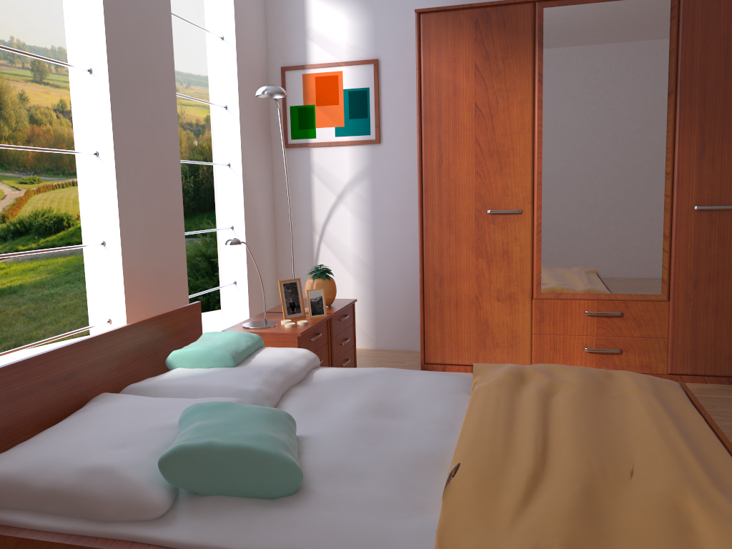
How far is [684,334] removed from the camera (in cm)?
327

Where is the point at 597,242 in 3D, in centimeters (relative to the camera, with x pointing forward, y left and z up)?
(331, -121, 17)

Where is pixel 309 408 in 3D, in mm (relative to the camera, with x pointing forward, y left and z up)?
(2097, 188, -443)

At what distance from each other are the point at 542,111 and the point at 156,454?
259 centimetres

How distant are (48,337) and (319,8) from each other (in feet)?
10.1

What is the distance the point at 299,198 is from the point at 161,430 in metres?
2.62

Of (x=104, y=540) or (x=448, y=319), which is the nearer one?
(x=104, y=540)

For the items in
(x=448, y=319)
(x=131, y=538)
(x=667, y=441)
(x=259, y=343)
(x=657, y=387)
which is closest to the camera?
(x=131, y=538)

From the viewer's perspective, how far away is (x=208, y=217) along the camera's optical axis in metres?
5.86

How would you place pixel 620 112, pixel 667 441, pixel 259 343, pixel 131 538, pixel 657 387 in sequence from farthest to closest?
pixel 620 112
pixel 259 343
pixel 657 387
pixel 667 441
pixel 131 538

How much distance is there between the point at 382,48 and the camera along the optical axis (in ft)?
12.9

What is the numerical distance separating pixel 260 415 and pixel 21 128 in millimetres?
3786

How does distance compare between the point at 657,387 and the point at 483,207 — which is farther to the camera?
the point at 483,207

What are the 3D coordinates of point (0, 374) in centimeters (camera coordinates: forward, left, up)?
(176, 102, -28)

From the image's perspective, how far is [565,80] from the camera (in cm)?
325

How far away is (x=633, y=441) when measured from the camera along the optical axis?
1.74 meters

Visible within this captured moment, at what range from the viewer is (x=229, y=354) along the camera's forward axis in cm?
232

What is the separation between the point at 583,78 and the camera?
3229mm

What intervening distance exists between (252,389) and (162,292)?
1116 mm

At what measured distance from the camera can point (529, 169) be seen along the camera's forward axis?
3.36 metres

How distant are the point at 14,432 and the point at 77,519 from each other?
53 centimetres

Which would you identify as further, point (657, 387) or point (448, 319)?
point (448, 319)

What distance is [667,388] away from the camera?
2.20m
